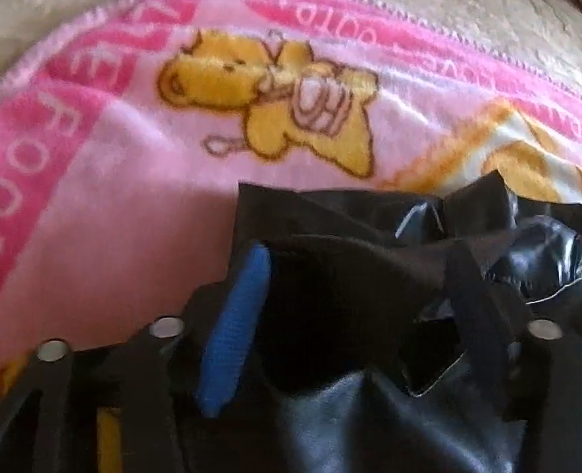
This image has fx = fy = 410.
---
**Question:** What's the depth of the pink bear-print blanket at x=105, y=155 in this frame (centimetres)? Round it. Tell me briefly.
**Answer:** Maybe 26 centimeters.

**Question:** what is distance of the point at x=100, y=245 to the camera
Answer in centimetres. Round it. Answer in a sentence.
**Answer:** It's 23 centimeters away.

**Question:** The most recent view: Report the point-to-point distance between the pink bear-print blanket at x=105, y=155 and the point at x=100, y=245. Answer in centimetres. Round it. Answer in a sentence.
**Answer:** My estimate is 7 centimeters.

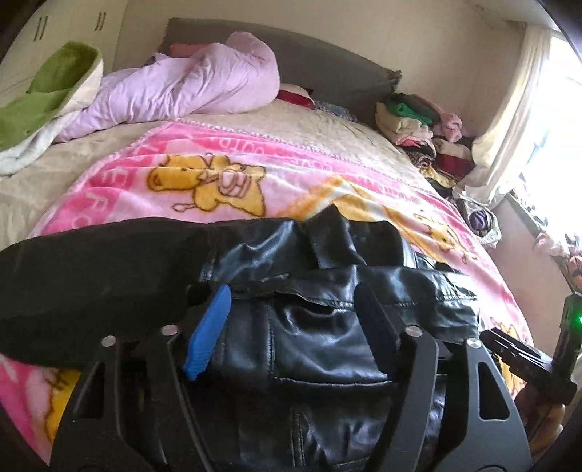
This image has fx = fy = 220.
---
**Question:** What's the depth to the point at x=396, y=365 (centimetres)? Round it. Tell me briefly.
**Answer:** Somewhere near 6 centimeters.

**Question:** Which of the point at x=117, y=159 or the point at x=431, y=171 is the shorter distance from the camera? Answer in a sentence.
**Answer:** That's the point at x=117, y=159.

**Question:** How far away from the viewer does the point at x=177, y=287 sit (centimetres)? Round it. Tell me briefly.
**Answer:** Roughly 17 centimeters.

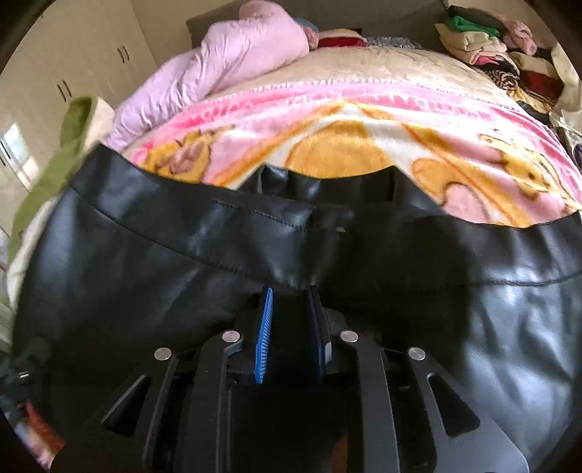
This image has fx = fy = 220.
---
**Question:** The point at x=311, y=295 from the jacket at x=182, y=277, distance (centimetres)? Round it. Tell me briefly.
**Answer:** Around 9 centimeters.

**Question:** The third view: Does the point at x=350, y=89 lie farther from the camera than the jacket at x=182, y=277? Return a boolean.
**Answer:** true

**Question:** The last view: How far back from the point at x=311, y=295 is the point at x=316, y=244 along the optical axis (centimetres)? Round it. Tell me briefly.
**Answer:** Roughly 3 centimeters farther from the camera.

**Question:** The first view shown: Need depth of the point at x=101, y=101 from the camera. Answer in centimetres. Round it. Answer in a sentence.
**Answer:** Its depth is about 29 centimeters.

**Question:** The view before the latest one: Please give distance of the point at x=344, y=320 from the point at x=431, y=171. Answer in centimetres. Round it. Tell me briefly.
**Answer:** About 166 centimeters, straight-line.

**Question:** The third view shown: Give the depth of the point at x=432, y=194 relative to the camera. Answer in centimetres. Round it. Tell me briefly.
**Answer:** Approximately 17 centimeters.

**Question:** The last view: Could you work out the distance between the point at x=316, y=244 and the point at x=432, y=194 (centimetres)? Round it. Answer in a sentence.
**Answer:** My estimate is 13 centimeters.

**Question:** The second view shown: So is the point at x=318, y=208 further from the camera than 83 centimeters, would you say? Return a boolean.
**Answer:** false

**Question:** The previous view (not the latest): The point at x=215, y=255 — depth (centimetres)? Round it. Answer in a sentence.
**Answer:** It's about 20 centimeters away.

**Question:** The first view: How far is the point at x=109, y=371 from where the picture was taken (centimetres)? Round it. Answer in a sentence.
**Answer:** That's 8 centimeters.

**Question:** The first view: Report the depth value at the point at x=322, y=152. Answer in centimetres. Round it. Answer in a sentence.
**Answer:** That's 33 centimeters.

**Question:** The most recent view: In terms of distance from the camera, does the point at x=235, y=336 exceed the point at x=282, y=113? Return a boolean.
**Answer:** false

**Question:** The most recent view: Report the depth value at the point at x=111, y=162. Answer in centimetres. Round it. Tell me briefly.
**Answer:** 13 centimeters from the camera.

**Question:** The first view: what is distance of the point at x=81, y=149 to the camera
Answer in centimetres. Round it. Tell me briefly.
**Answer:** Close to 26 centimeters.

